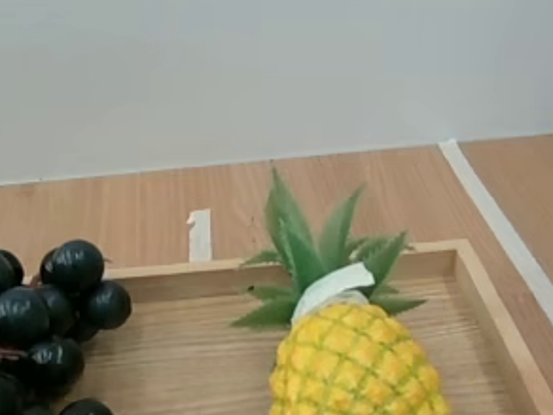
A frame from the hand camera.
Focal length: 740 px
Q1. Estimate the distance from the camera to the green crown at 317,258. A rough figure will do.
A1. 29 centimetres

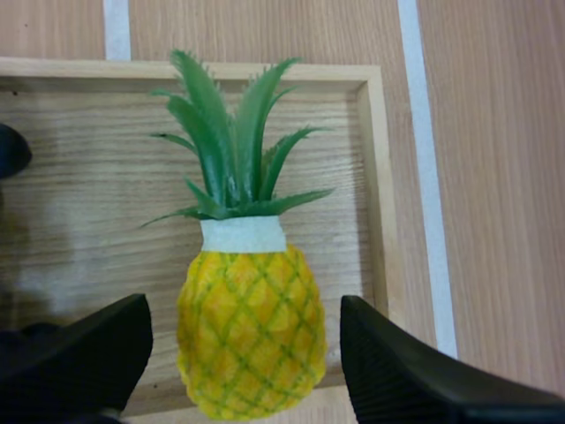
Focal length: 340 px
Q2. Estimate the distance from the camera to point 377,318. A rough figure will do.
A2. 9 centimetres

